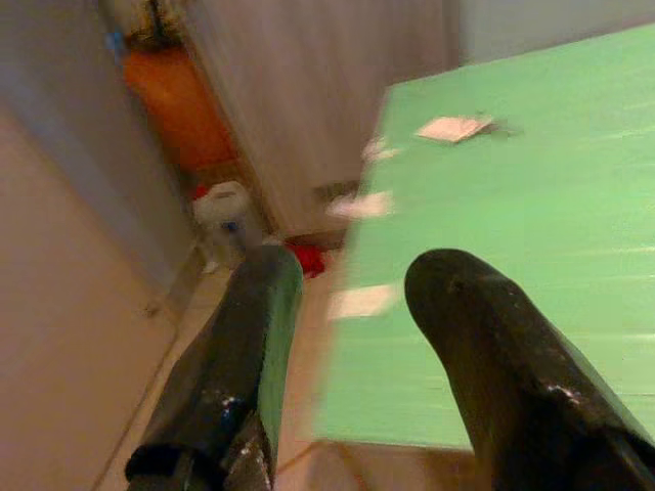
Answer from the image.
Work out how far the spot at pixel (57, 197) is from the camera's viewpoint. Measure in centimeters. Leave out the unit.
87.2
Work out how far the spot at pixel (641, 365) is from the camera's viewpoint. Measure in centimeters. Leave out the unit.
25.2
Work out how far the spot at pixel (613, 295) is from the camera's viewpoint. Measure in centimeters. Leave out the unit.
29.5
